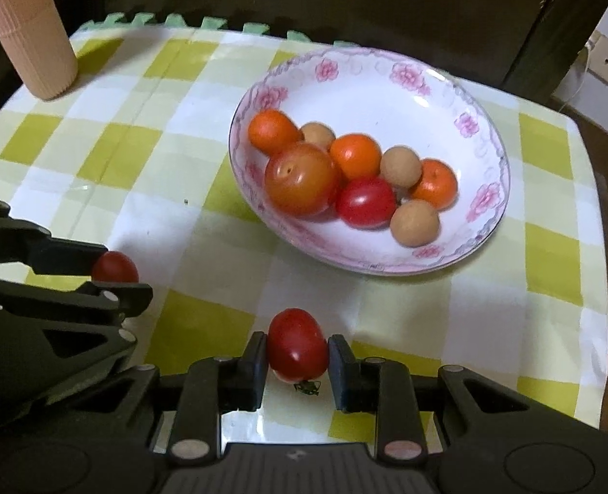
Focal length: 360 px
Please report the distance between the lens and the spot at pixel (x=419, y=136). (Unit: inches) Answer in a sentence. The distance between the lens and the spot at pixel (x=419, y=136) is 9.8 in.
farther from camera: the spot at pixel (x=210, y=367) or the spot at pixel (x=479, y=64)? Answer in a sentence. In this photo, of the spot at pixel (x=210, y=367) and the spot at pixel (x=479, y=64), the more distant one is the spot at pixel (x=479, y=64).
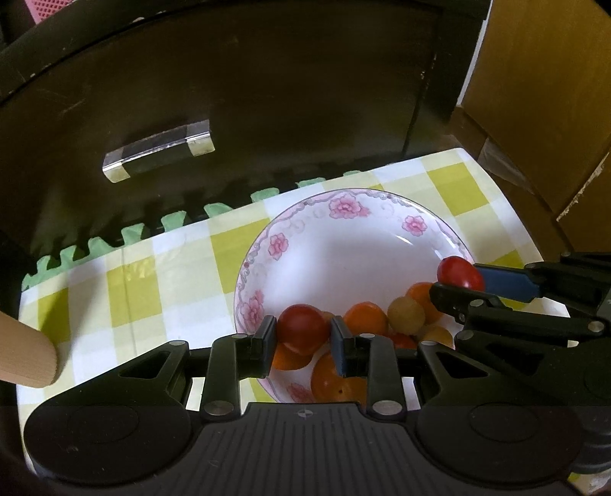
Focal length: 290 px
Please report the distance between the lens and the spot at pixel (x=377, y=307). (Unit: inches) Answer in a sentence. The distance between the lens and the spot at pixel (x=377, y=307) is 7.3 in.
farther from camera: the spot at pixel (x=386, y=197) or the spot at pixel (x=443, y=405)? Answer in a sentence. In this photo, of the spot at pixel (x=386, y=197) and the spot at pixel (x=443, y=405), the more distant one is the spot at pixel (x=386, y=197).
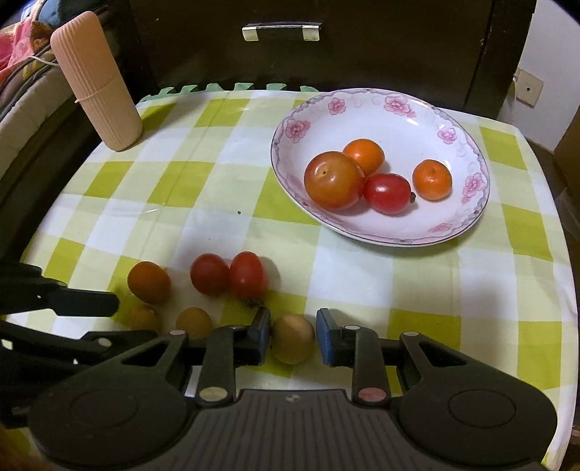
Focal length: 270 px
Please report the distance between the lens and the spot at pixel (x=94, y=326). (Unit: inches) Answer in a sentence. The distance between the lens and the spot at pixel (x=94, y=326) is 6.9 in.
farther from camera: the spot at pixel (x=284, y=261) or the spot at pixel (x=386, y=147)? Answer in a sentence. In this photo, of the spot at pixel (x=284, y=261) and the spot at pixel (x=386, y=147), the more distant one is the spot at pixel (x=386, y=147).
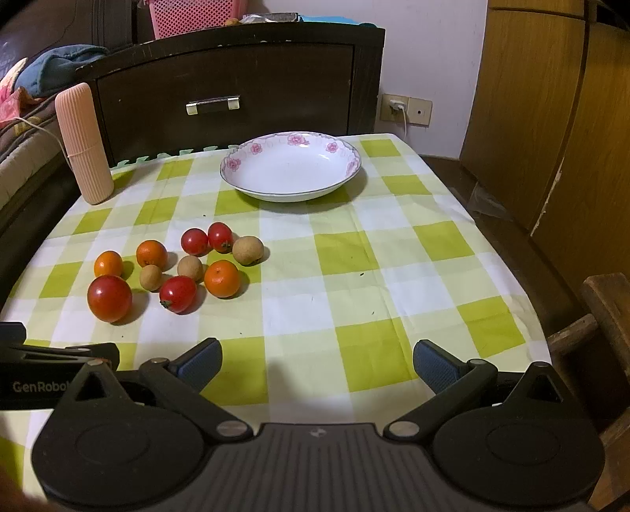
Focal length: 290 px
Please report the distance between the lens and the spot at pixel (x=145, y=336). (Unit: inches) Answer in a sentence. The distance between the lens and the spot at pixel (x=145, y=336) is 8.5 in.
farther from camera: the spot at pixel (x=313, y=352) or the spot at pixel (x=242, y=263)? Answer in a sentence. In this photo, of the spot at pixel (x=313, y=352) and the spot at pixel (x=242, y=263), the more distant one is the spot at pixel (x=242, y=263).
